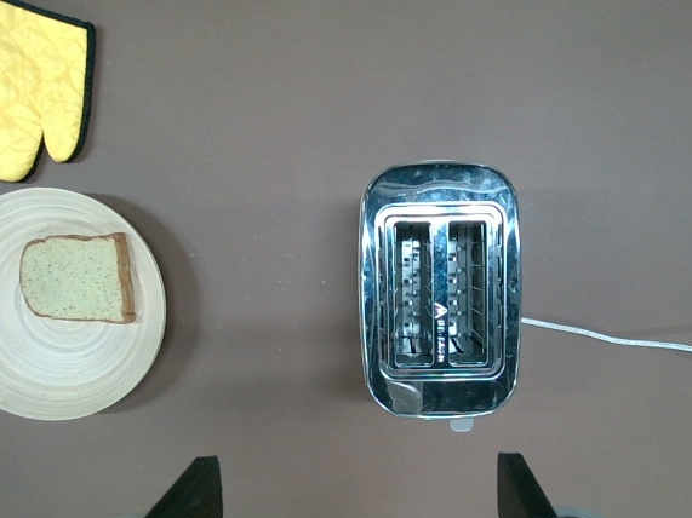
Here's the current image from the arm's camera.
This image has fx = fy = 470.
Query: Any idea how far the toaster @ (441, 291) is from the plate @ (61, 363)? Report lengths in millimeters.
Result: 535mm
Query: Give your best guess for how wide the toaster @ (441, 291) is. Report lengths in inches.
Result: 6.1in
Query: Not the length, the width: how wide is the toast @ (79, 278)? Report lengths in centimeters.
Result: 11.0cm
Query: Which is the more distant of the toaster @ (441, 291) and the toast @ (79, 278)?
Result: The toast
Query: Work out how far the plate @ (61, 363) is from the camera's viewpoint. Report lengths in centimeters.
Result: 62.8cm
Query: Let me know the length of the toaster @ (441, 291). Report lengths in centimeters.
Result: 24.7cm
